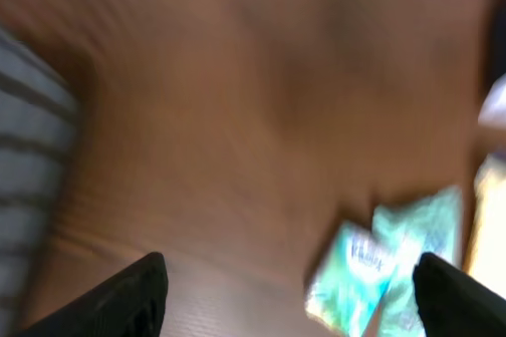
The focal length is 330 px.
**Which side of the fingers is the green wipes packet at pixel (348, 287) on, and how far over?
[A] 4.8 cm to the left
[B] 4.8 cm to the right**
[B]

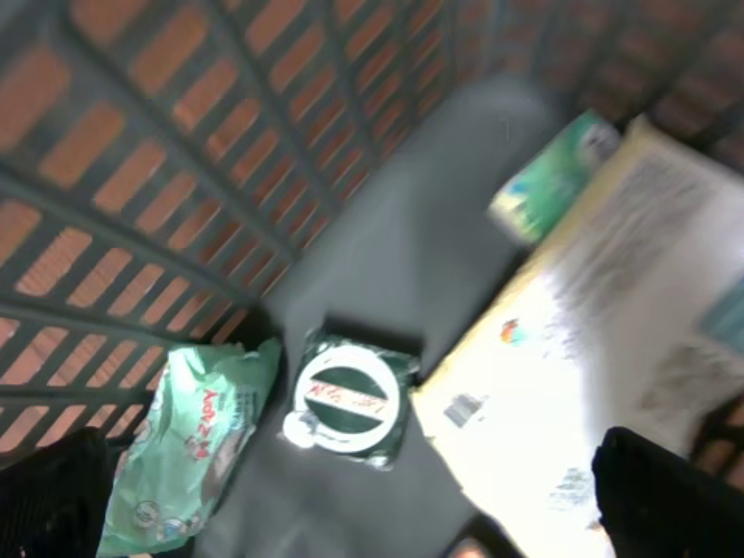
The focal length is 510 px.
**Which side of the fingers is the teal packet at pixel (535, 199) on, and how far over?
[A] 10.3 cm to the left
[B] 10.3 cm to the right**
[B]

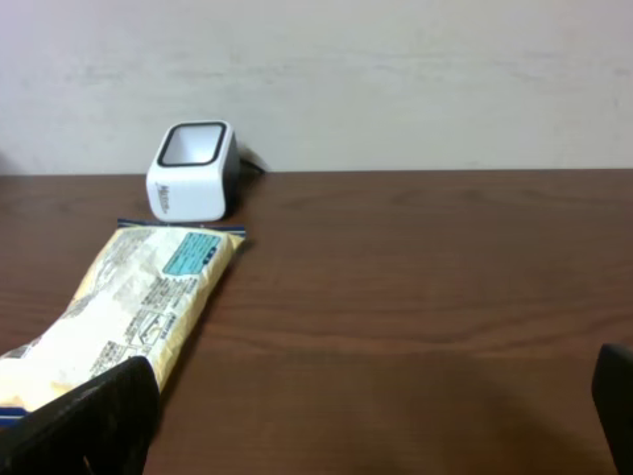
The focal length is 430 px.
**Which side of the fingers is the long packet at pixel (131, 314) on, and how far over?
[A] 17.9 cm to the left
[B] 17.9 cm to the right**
[A]

